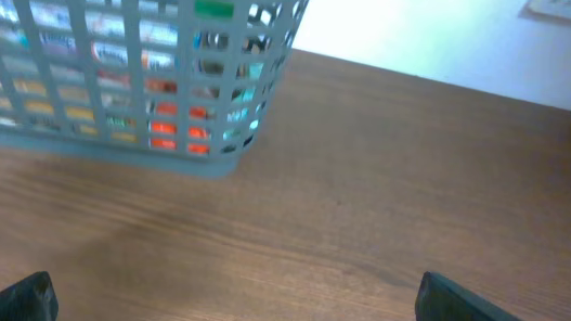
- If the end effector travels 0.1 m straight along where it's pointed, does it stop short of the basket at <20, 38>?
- yes
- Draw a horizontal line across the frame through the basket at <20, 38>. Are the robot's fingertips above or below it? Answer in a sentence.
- In the frame, the robot's fingertips are below the basket at <20, 38>.
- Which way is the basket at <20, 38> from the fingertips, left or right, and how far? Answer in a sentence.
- The arm's lateral step to align the jaws with the basket at <20, 38> is 16.3 cm to the left.
